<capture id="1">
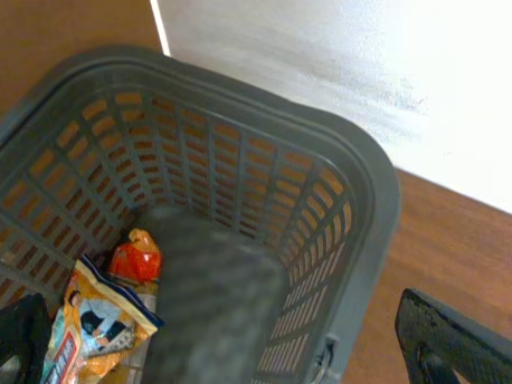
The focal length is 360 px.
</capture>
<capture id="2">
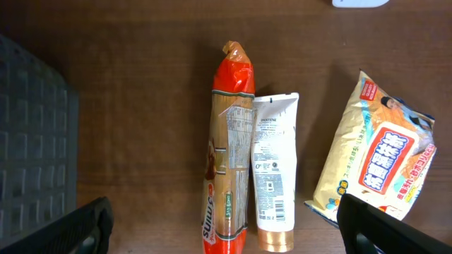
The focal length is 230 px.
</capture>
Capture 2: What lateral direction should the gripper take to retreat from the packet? left
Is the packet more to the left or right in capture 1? left
